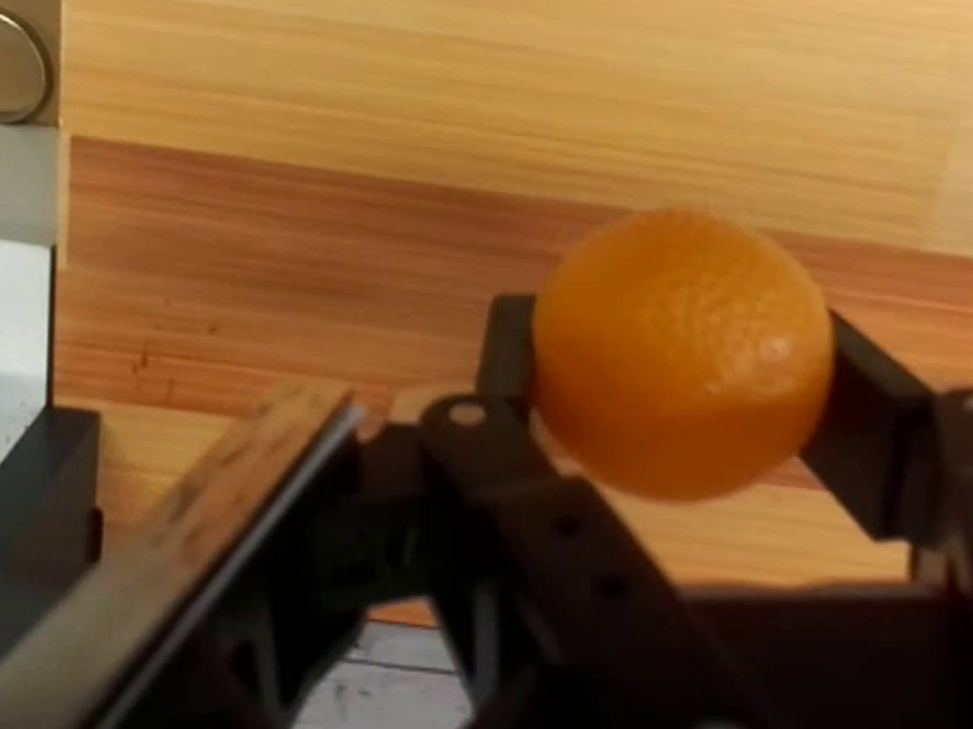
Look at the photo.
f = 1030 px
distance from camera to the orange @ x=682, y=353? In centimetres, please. 14
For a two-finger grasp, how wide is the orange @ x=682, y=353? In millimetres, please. 41
